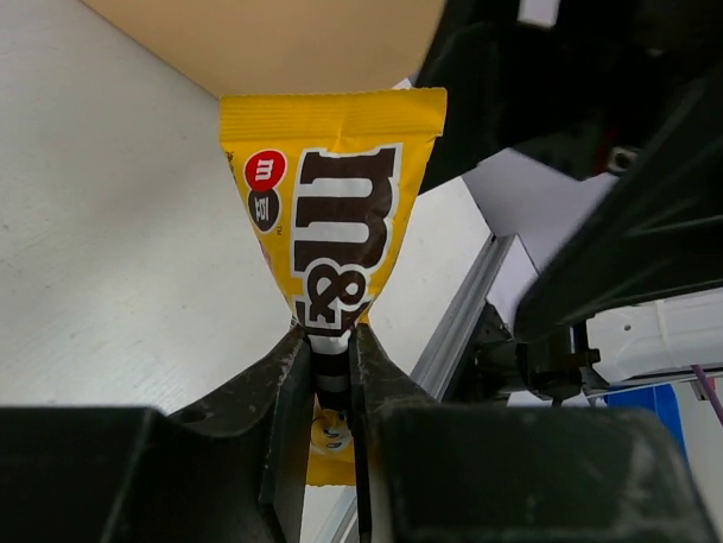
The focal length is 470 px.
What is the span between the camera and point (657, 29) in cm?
14.5

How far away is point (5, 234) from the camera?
248 mm

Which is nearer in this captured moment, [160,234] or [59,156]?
[59,156]

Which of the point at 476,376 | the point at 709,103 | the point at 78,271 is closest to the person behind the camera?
the point at 709,103

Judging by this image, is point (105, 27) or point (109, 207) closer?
point (109, 207)

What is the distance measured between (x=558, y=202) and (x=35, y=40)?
26.12 inches

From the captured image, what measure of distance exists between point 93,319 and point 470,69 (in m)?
0.244

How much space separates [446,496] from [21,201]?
0.308 meters

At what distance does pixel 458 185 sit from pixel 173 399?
1.679 feet

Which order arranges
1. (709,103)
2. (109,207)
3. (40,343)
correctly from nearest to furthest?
(709,103) < (40,343) < (109,207)

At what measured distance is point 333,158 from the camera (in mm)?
120

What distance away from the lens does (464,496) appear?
0.030m

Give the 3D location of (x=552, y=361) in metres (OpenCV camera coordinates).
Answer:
(0.194, 0.092, 0.475)

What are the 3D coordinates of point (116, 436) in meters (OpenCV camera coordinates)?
(-0.018, 0.012, 0.033)

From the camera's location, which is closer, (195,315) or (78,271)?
(78,271)

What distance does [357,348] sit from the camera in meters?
0.116

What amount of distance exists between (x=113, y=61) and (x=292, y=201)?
289mm

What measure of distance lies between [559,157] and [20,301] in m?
0.277

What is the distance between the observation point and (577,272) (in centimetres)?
11.5

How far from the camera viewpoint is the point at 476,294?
627 millimetres

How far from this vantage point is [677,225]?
12.5cm

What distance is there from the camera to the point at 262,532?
7.0cm

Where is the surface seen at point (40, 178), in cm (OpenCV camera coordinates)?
(-19.0, -5.5, 27.0)
